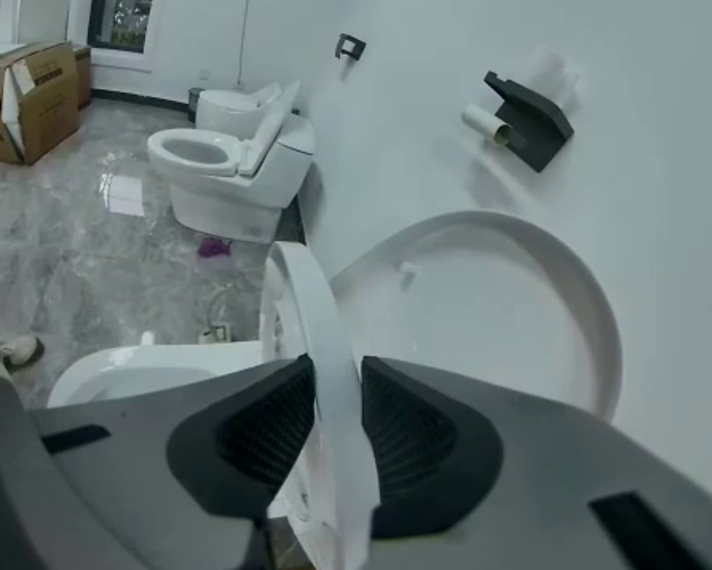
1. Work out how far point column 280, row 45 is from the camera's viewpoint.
It's about 141.9 centimeters away.
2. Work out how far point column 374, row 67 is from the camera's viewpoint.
It's about 82.1 centimeters away.
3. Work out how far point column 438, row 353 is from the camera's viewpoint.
It's about 31.3 centimeters away.
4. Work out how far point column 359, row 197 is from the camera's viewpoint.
It's about 90.2 centimeters away.
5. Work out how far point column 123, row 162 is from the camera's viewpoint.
It's about 105.4 centimeters away.
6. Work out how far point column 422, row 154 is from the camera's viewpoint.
It's about 62.6 centimeters away.
